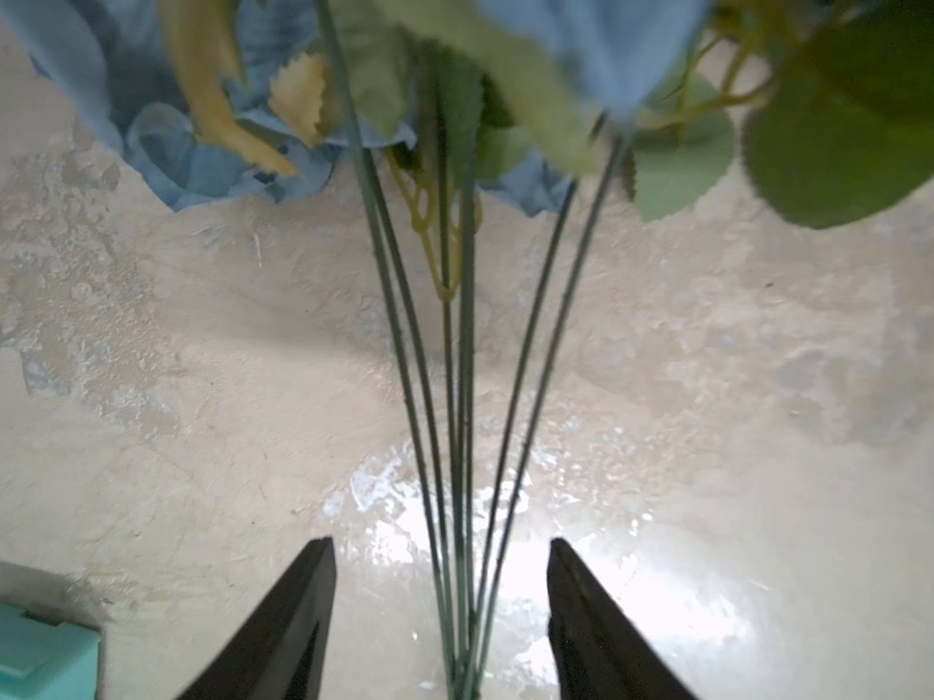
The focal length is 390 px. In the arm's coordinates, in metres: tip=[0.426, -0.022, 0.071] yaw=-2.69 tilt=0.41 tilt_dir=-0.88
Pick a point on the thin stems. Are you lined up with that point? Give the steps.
Thin stems: at (462, 424)
Where the gripper would land: (447, 472)
Error right in the picture ≈ 0.006 m
Error up in the picture ≈ 0.018 m
Picture right, in the arm's axes = (cos(yaw), sin(yaw)) = (cos(-2.69), sin(-2.69)) = (-0.900, -0.436)
Picture up, in the arm's axes = (-sin(yaw), cos(yaw)) = (0.436, -0.900)
Move = error right · picture right + error up · picture up = 0.006 · (-0.900, -0.436) + 0.018 · (0.436, -0.900) = (0.002, -0.019) m
New position = tip + move = (0.426, -0.022) + (0.002, -0.019) = (0.428, -0.041) m
Distance to move = √(0.002² + (-0.019)²) = 0.019 m
Lined up (within 0.02 m)? 0.019 < 0.02, so yes
